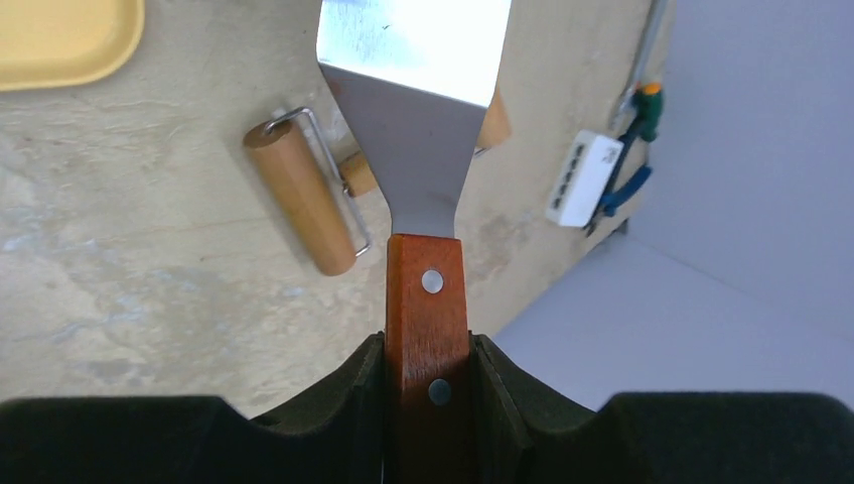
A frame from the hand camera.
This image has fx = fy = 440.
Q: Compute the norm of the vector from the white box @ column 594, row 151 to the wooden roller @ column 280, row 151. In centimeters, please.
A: Roughly 34.4 centimeters in a straight line.
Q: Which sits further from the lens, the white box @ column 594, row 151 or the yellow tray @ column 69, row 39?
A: I'd go with the white box.
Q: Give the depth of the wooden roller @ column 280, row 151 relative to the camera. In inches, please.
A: I'd estimate 9.0 inches.
